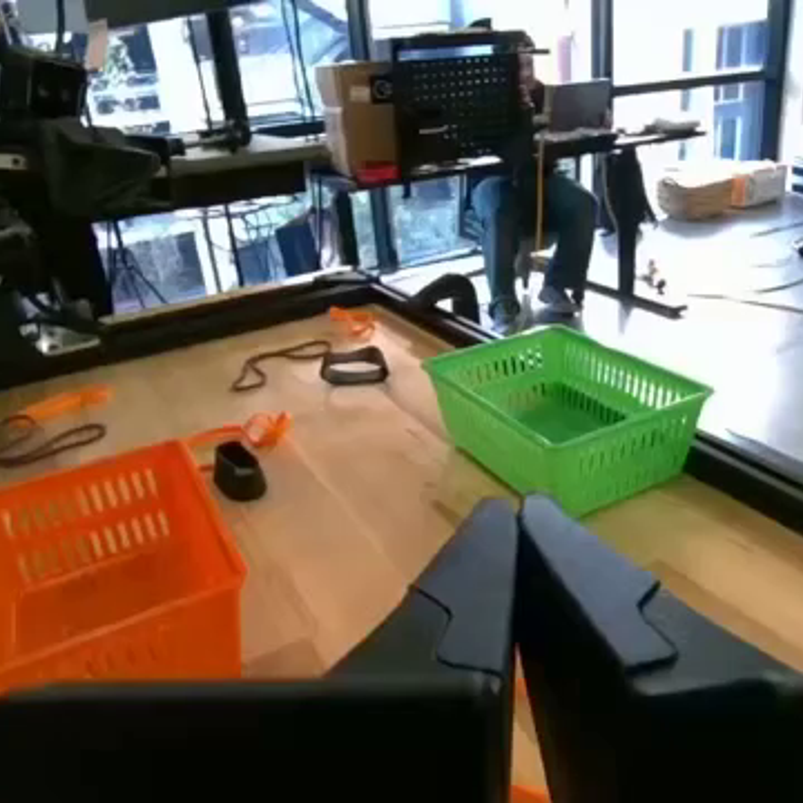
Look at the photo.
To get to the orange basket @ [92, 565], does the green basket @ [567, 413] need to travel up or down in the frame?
down
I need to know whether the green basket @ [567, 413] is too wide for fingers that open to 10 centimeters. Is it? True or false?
true
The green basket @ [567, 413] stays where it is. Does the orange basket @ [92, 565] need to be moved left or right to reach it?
right
